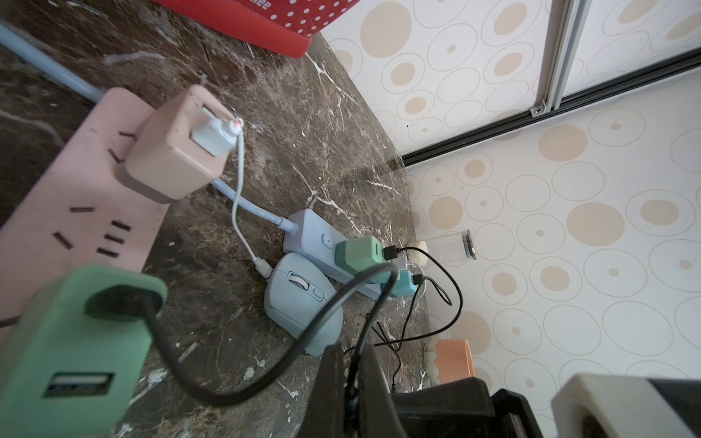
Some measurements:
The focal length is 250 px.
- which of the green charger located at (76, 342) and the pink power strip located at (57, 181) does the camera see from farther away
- the pink power strip
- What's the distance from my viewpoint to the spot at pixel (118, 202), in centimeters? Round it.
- 12 cm
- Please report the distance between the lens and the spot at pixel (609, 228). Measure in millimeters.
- 596 mm
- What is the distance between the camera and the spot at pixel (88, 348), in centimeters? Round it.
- 7 cm
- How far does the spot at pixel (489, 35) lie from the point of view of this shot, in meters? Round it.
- 0.52 m
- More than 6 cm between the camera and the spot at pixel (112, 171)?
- yes
